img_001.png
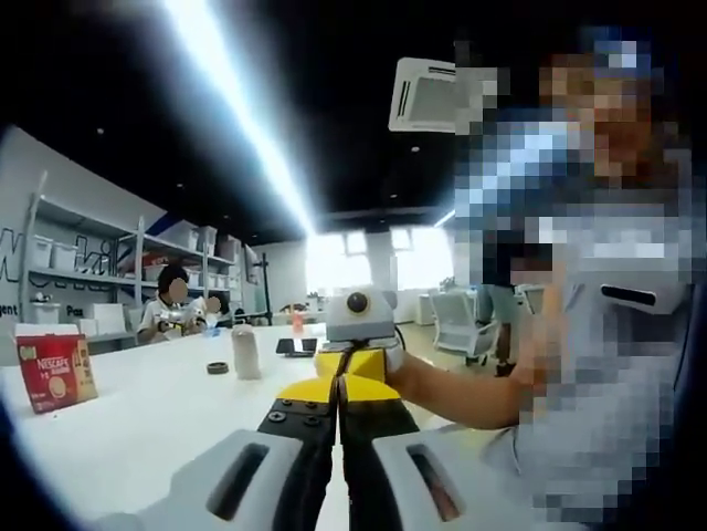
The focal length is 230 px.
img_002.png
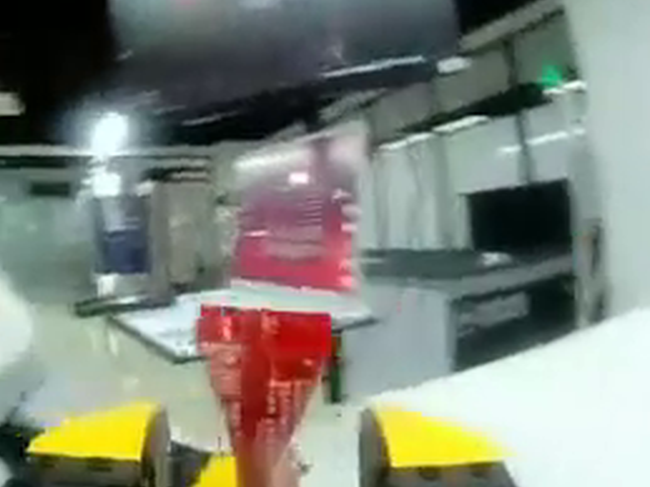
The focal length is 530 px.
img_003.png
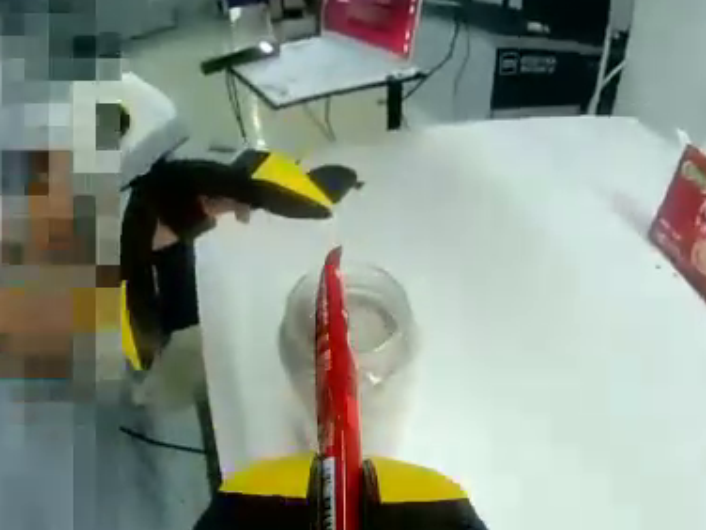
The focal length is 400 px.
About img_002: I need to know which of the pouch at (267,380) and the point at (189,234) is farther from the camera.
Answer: point at (189,234)
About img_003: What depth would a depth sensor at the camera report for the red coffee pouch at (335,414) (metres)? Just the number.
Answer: 0.12
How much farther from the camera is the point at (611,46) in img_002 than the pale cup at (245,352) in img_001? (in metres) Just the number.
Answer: 1.76
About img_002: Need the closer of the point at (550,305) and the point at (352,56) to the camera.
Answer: point at (352,56)
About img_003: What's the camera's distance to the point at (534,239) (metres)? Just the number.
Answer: 0.49
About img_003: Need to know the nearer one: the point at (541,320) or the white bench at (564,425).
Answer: white bench at (564,425)
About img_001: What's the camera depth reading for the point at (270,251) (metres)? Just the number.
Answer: 5.10
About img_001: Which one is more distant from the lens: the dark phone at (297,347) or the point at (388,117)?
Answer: point at (388,117)
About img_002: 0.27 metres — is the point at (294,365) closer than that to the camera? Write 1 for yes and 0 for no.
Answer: 1
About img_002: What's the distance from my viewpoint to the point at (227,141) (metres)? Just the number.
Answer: 5.60
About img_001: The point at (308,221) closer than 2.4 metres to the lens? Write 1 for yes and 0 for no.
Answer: 0
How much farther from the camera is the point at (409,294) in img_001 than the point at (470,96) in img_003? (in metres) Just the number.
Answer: 2.73
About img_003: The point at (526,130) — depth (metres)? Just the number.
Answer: 0.76
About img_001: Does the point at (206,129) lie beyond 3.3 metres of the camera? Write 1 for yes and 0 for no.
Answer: 0
